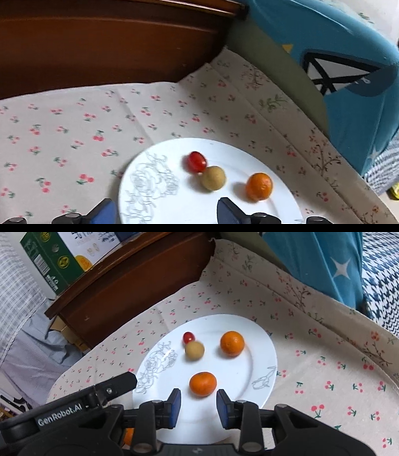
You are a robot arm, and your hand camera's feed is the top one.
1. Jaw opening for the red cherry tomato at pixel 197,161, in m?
0.024 meters
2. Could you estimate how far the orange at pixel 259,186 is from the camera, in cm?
26.5 centimeters
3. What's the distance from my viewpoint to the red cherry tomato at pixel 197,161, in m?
0.286 meters
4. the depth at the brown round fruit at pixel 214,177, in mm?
268 millimeters
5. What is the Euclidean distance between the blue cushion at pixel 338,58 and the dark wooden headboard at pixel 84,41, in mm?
346 millimeters
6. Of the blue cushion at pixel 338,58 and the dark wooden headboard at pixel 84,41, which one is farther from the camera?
the dark wooden headboard
